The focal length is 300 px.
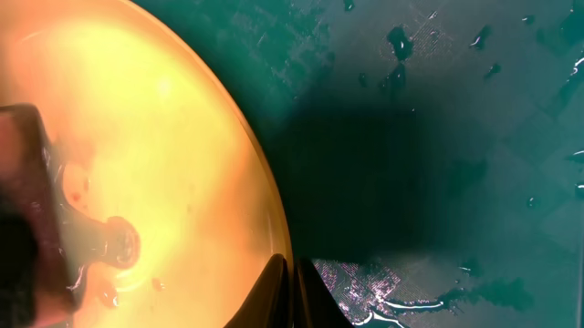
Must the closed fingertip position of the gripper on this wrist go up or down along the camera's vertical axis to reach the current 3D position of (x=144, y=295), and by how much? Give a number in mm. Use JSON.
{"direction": "down", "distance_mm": 24}

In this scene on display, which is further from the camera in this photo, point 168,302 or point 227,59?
point 168,302

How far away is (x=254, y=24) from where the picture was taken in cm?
9.6

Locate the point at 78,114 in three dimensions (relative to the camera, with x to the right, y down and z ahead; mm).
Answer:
(-87, -20, 121)

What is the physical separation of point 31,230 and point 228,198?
0.097m

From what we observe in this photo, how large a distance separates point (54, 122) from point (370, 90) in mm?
130

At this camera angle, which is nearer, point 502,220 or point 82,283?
point 502,220

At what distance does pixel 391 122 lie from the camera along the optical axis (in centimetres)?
9.1

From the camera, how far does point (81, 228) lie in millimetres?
130

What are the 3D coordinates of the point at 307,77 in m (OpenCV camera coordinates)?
(0.006, -0.027, 0.095)

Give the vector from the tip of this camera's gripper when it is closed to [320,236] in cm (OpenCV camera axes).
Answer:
(1.1, -0.9, 0.9)

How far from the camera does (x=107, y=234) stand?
0.128 meters

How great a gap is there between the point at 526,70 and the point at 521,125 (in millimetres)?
15

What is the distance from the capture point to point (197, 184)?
11.2 centimetres

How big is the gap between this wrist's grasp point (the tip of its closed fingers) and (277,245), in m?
0.015

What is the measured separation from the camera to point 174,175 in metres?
0.114

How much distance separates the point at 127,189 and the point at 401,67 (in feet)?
0.369

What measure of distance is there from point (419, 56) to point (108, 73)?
112 millimetres

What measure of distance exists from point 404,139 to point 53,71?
0.140 m

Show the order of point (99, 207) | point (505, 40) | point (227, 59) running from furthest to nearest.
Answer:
1. point (99, 207)
2. point (227, 59)
3. point (505, 40)

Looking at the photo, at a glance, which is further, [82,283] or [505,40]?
[82,283]

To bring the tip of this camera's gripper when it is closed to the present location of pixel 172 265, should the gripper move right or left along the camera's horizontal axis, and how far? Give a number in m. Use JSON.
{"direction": "left", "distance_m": 0.048}

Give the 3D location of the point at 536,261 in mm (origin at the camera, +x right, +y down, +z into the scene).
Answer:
(74, 30, 88)

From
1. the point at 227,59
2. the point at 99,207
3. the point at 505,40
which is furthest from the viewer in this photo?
the point at 99,207

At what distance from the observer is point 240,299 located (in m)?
0.117

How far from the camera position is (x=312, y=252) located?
0.347 ft

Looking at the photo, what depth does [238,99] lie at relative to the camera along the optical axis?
102 mm
